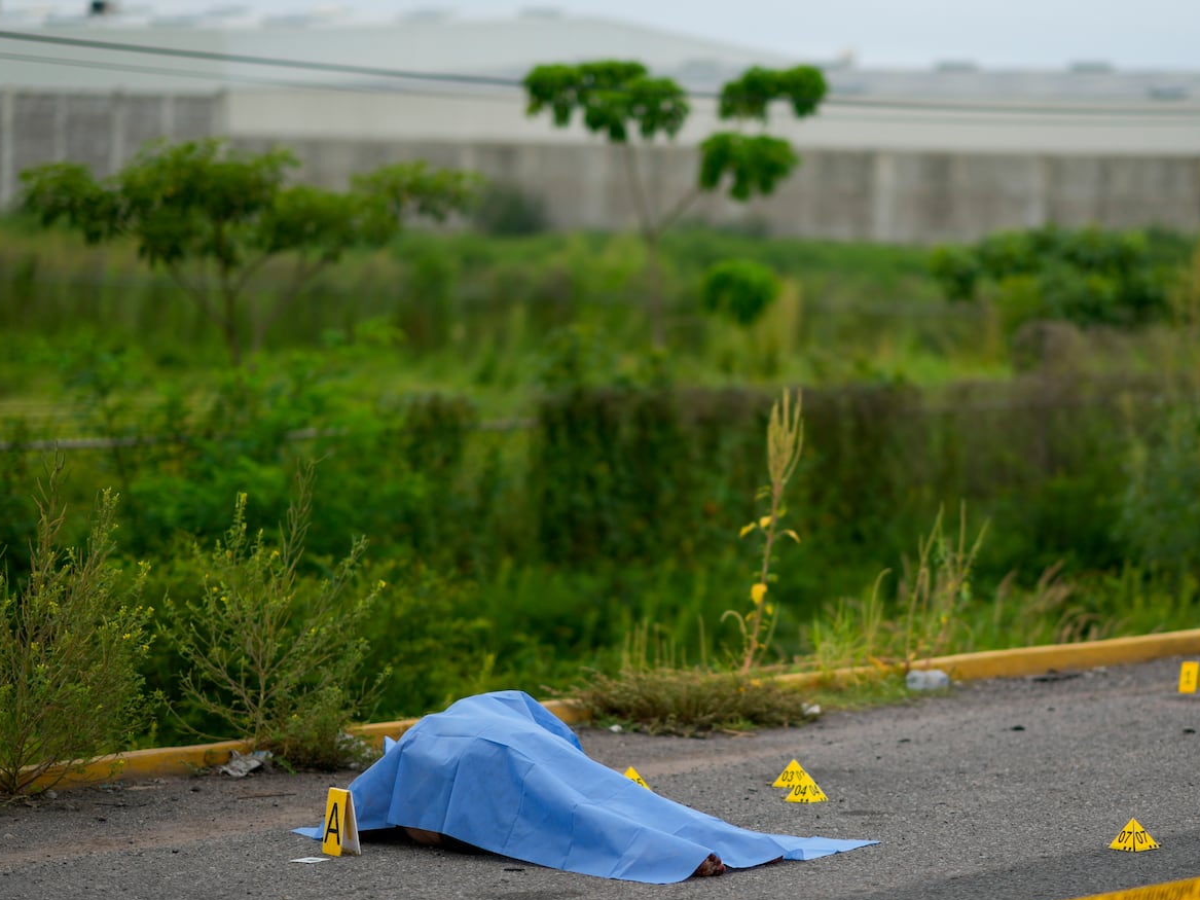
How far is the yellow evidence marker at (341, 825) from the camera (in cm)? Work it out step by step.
Edge pixels: (337, 787), (341, 855)
Actual span across the line of sight ~ 26.2 cm
Span in pixels = sqrt((341 - 337)**2 + (855 - 787)**2) = 68 px
Focal length ~ 3330 px
Depth = focal length * actual span / span in pixels = 3330 * 26.2 / 68 = 1283.0 cm
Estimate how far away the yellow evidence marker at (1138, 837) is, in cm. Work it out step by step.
Edge pixels: (1108, 846), (1160, 846)
Actual span across the line of sight ~ 20.0 cm
Span in pixels = 1160 - 1108 = 52 px
Depth = focal length * actual span / span in pixels = 3330 * 20.0 / 52 = 1280.8 cm
